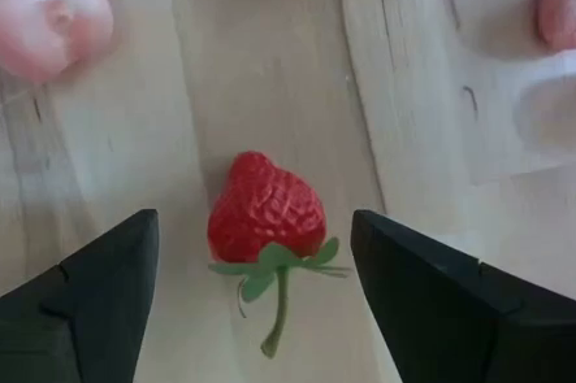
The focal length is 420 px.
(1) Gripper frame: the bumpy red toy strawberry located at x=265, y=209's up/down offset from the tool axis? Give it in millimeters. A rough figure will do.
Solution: 5 millimetres up.
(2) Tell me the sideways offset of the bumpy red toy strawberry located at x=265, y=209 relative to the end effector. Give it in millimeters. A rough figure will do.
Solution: 1 millimetre left.
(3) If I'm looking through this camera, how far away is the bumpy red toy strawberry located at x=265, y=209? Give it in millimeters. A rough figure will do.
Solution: About 108 millimetres.
